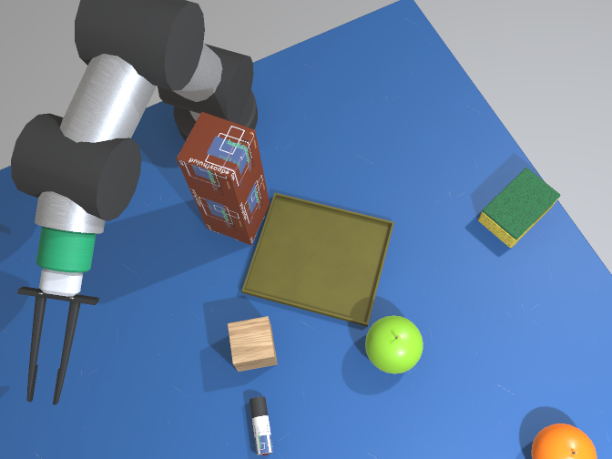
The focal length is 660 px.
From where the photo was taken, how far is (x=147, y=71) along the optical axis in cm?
69.8

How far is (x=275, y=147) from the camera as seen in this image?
40.13 inches

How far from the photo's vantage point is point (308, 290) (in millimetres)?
926

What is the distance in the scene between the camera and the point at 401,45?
1.085m

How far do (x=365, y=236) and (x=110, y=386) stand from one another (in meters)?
0.406

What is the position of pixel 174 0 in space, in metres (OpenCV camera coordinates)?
(-0.137, -0.239, 0.692)

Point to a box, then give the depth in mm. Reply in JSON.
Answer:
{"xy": [225, 177], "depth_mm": 765}

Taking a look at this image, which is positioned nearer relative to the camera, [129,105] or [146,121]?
[129,105]

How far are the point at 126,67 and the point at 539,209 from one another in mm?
579

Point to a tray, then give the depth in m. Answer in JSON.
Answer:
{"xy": [319, 259], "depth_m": 0.943}

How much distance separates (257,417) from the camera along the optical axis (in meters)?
0.845

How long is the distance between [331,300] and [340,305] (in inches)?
0.56

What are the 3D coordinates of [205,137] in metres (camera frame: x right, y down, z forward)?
(-0.118, -0.108, 0.781)

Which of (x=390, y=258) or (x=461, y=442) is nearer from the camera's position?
(x=461, y=442)

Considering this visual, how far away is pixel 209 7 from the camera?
1.937 meters

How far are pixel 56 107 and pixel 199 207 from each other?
1116mm

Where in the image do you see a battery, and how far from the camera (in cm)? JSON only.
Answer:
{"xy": [261, 425], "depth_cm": 84.0}

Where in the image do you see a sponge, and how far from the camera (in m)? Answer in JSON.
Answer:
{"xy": [518, 207], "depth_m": 0.926}

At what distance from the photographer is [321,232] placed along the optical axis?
3.145ft

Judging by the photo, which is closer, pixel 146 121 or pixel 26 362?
pixel 26 362

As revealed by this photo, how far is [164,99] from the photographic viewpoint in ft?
3.091
